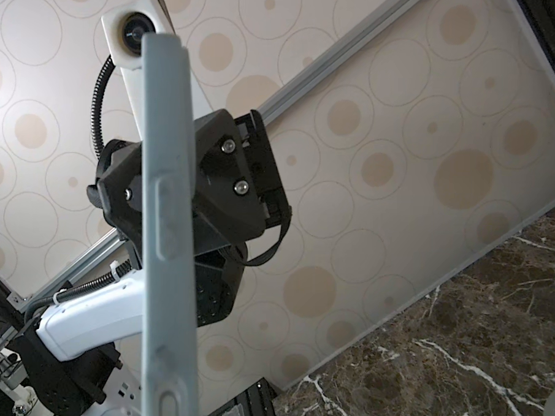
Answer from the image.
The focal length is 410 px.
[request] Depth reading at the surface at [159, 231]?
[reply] 8.4 cm.
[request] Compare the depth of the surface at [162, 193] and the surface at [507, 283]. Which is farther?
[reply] The surface at [507, 283].
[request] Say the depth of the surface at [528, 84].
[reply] 83.2 cm.
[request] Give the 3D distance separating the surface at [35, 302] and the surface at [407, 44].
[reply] 79.1 cm.
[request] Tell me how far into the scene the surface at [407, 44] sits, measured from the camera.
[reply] 76.5 cm.
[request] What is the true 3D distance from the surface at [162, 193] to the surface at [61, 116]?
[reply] 68.6 cm.
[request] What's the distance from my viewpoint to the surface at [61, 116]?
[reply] 65.6 cm.
